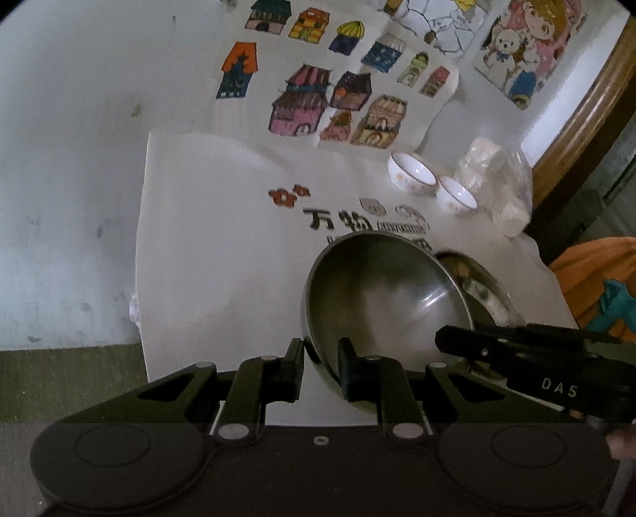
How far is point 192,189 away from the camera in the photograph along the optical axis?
26.9 centimetres

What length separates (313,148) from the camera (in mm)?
412

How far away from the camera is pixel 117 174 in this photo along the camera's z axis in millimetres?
321

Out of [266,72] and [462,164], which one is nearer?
[266,72]

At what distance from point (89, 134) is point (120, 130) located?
0.045 metres

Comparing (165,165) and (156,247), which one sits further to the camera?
(165,165)

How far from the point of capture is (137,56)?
0.214 m

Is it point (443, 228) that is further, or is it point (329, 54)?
point (443, 228)

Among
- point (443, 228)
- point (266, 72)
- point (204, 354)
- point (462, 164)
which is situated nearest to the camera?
point (204, 354)

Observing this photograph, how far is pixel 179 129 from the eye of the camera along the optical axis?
313mm

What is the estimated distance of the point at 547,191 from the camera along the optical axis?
547 millimetres

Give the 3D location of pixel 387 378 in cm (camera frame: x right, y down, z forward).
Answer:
(2.0, 3.1, 8.3)

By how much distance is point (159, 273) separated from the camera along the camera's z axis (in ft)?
0.667

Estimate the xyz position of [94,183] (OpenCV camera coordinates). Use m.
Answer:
(-0.316, -0.125, 0.311)

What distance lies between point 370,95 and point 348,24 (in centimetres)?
12.3

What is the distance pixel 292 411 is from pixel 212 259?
133mm

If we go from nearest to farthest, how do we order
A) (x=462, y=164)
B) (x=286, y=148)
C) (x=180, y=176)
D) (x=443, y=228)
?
(x=180, y=176) → (x=286, y=148) → (x=443, y=228) → (x=462, y=164)

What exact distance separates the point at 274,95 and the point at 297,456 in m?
0.391

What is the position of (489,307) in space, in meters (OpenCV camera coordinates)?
(0.209, 0.041, 0.326)

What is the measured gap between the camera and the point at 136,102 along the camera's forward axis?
0.850 feet

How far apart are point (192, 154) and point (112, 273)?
0.322m

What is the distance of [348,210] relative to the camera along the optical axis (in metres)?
0.350

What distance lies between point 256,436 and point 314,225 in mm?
265
